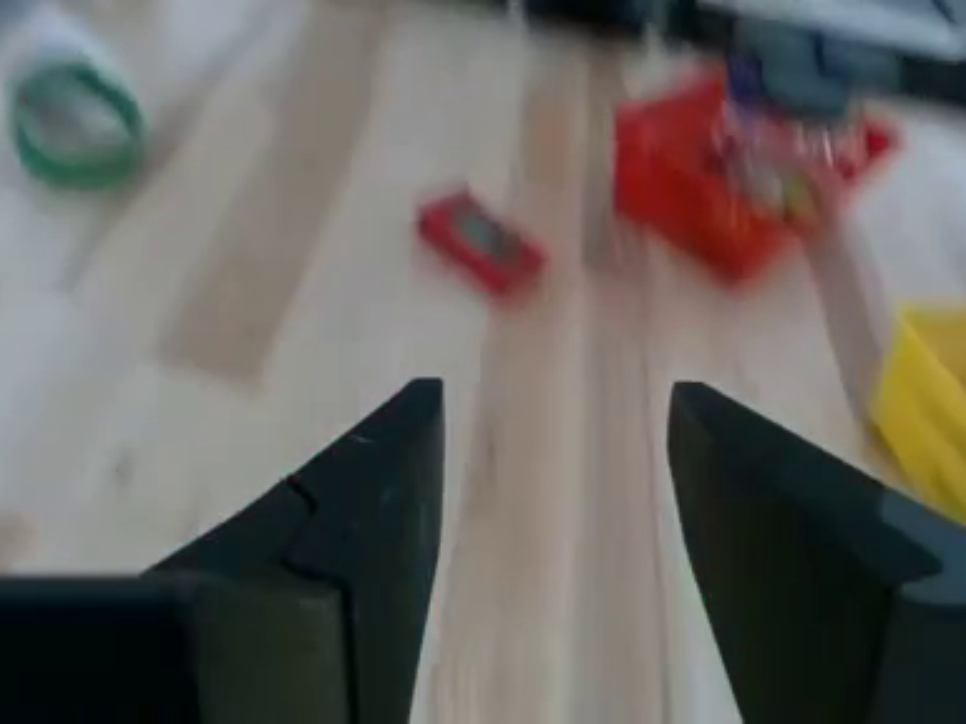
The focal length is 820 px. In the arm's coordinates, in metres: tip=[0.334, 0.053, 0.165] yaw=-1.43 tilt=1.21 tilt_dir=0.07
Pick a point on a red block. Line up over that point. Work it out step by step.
Red block: at (481, 240)
Spot straight below the gripper: below the picture
Offset right in the picture ≈ 0.021 m
Offset up in the picture ≈ 0.247 m
Picture right, in the arm's axes = (cos(yaw), sin(yaw)) = (cos(-1.43), sin(-1.43)) = (0.140, -0.990)
Picture up, in the arm's axes = (-sin(yaw), cos(yaw)) = (0.990, 0.140)
Move = offset right * picture right + offset up * picture up = 0.021 * (0.140, -0.990) + 0.247 * (0.990, 0.140) = (0.247, 0.014) m
Target = tip + move = (0.334, 0.053) + (0.247, 0.014) = (0.581, 0.067) m
Length of the move = sqrt(0.247^2 + 0.014^2) = 0.247 m
Lined up to begin with (within 0.02 m)? 0.247 >= 0.02, so no
